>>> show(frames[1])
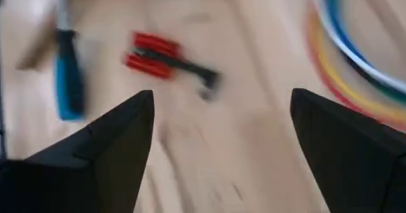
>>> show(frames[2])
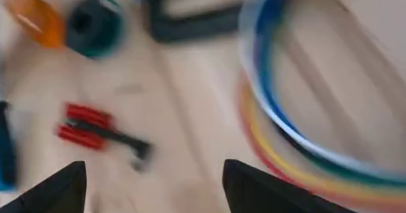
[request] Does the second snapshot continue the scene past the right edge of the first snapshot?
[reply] Yes
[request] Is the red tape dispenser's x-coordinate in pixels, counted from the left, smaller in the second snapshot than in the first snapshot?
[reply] Yes
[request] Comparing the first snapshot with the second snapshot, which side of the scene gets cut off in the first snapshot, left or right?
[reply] Right
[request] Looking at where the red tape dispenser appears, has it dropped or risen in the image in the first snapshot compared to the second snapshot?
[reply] Risen
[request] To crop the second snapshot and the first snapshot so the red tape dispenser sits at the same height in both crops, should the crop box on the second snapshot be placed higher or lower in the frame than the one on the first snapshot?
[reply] Lower
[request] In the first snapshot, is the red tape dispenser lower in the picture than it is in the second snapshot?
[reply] No
